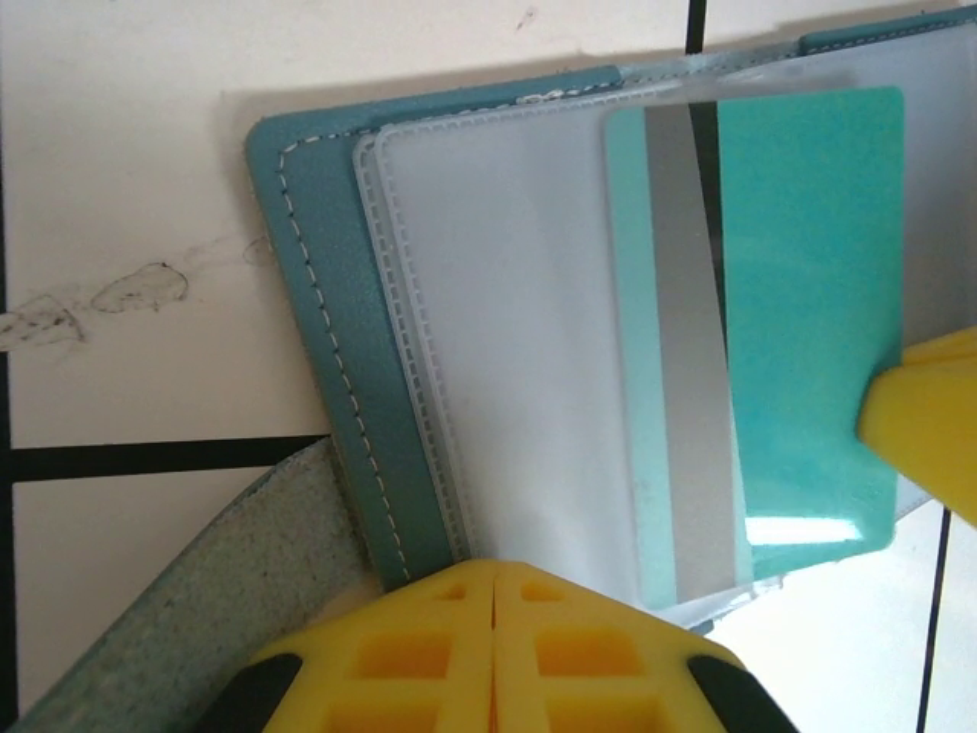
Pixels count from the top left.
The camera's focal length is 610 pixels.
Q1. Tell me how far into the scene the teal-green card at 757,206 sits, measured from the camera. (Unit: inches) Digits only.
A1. 4

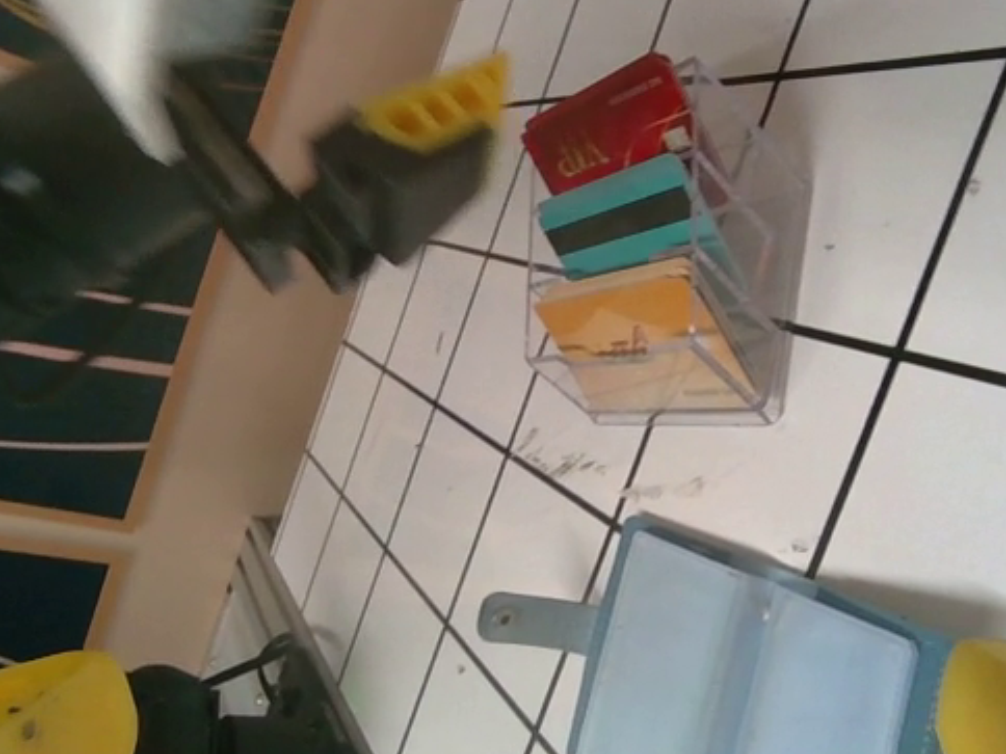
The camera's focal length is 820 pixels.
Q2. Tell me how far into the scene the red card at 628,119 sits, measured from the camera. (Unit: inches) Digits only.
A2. 12

